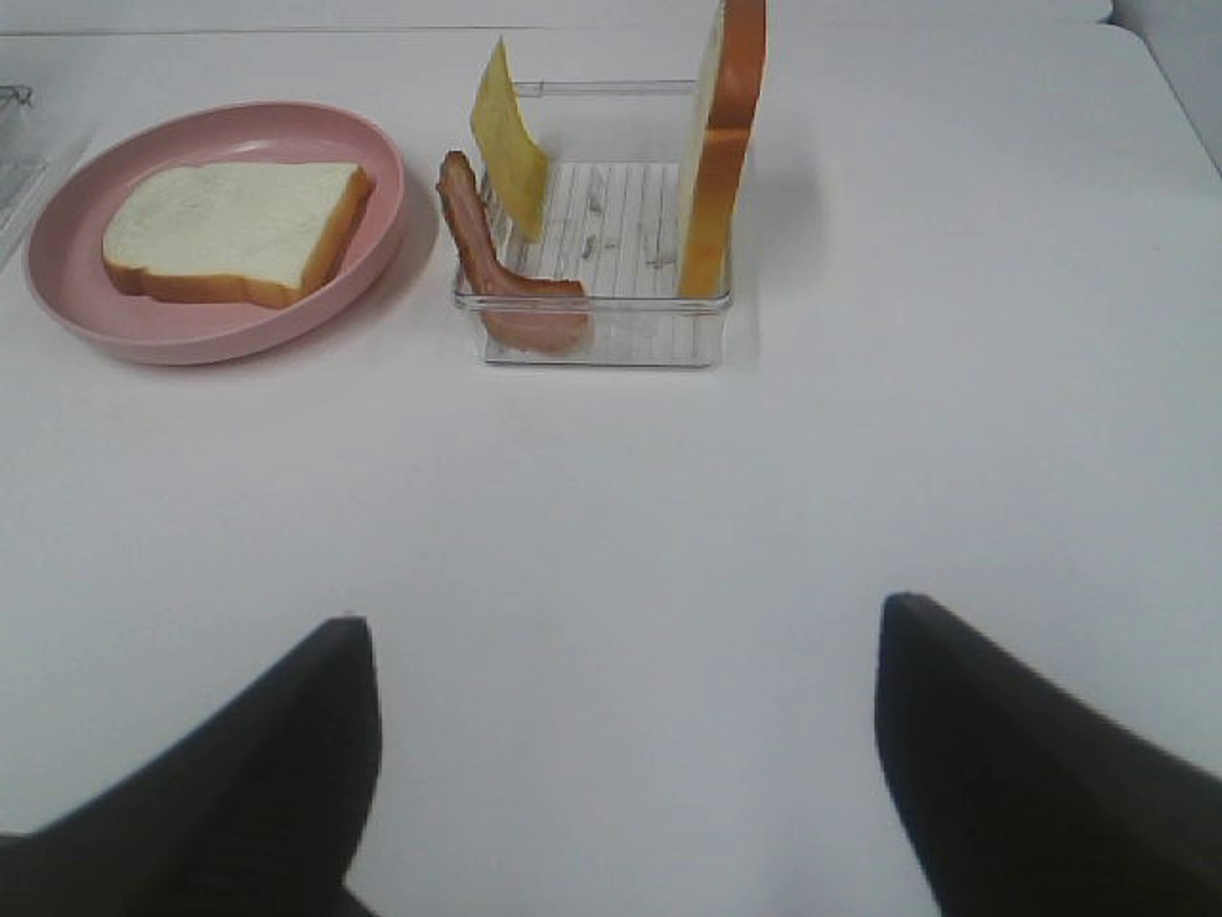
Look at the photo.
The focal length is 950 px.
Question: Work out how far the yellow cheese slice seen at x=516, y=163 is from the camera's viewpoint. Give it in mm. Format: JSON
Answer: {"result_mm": 532}

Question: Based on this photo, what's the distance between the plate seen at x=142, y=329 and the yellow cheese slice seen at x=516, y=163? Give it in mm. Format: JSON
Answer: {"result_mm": 217}

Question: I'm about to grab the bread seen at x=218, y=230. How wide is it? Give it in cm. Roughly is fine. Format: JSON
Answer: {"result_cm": 13}

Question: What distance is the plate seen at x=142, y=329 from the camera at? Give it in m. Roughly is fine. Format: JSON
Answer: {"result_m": 0.50}

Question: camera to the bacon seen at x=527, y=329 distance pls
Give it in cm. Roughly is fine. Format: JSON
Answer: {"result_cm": 46}

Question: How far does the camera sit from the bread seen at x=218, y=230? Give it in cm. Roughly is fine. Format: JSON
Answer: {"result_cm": 52}

